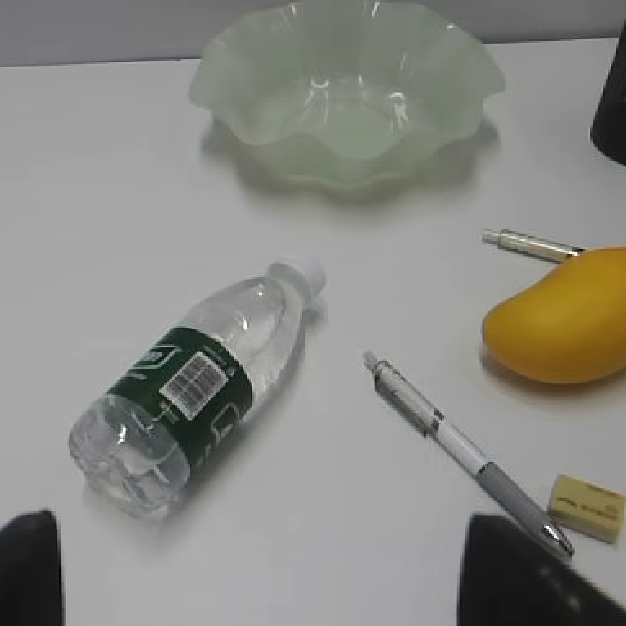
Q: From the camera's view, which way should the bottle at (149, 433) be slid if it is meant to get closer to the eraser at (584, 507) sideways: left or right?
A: right
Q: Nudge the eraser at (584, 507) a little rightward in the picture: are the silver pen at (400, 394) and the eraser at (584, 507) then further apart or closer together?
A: further apart
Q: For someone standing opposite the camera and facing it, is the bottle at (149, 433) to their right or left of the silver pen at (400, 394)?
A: right
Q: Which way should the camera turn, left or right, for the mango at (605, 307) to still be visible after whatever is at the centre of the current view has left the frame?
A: right
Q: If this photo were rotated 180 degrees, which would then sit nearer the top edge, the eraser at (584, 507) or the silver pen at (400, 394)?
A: the eraser
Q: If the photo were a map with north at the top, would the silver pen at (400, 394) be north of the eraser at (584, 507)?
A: yes
